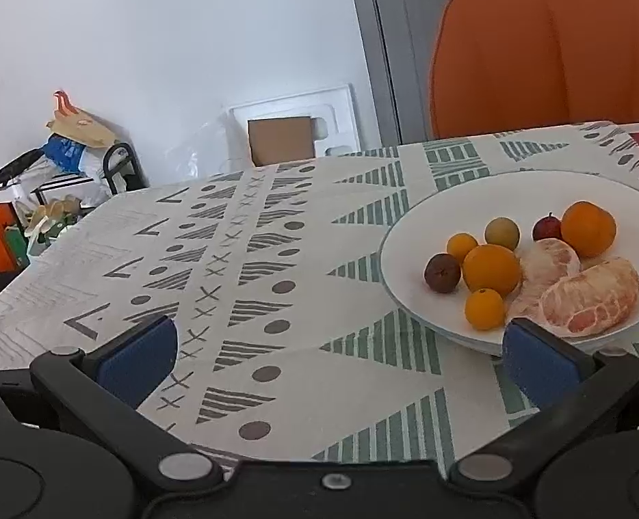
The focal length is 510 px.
(1) Work out how far the spot at 105,267 is from the camera's viewpoint. [cm]
Solution: about 49.4 centimetres
(2) In terms of distance from the camera, does the spot at 560,371 exceed the spot at 622,236? Answer yes or no.
Solution: no
(3) 50 centimetres — is the spot at 561,277 closer than that to the camera? Answer yes or no.
Solution: yes
(4) Please verify whether the lens is less than 70 centimetres from the spot at 296,37. Answer yes or no.
Solution: no
(5) Which sits further from the lens, the spot at 434,30 or the spot at 542,49?
Solution: the spot at 434,30
